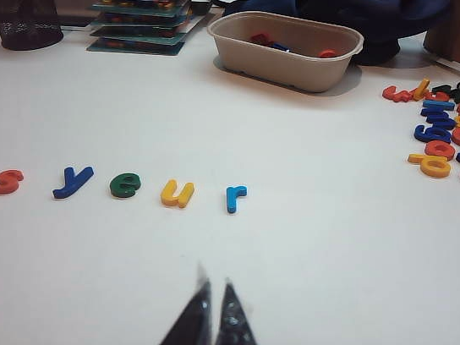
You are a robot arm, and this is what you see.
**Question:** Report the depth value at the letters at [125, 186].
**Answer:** approx. 0.31 metres

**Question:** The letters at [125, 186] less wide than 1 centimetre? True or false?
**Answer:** false

